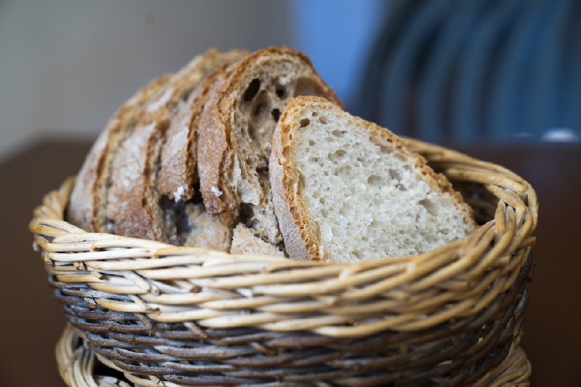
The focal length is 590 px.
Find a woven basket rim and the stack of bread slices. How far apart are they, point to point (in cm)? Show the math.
Woven basket rim: pixel (302, 283), depth: about 22.3 cm
Stack of bread slices: pixel (262, 167), depth: about 31.4 cm
Difference in the image plane: about 5.1 cm
Depth difference = 31.4 - 22.3 = 9.1 cm
Total distance = sqrt(difference in the image plane^2 + depth difference^2) = sqrt(5.1^2 + 9.1^2) = 10.4 cm
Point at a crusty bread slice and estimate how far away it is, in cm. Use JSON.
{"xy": [357, 189], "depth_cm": 30.6}
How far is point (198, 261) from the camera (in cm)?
23.1
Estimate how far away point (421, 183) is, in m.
0.315
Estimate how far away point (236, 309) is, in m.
0.230
